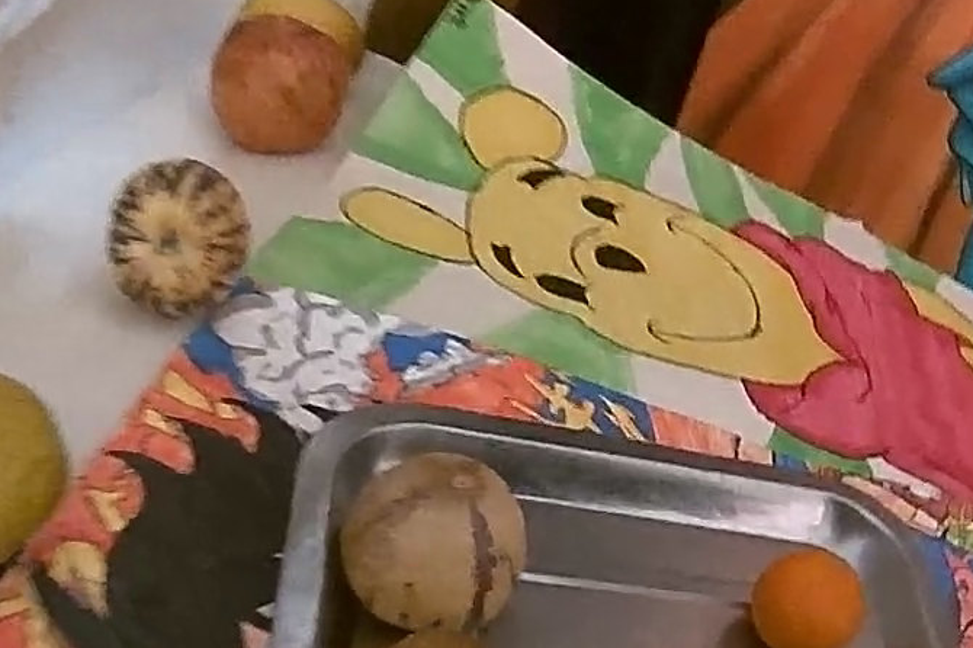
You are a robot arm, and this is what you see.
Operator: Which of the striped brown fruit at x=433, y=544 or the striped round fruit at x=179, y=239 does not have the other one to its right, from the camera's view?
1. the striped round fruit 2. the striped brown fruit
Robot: 2. the striped brown fruit
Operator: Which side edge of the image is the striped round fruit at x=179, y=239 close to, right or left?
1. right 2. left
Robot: 2. left
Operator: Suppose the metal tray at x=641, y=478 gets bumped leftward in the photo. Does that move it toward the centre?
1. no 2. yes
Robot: 2. yes
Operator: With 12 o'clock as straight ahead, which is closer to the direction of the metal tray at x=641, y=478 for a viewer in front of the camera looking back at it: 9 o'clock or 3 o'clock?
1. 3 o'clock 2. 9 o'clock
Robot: 2. 9 o'clock
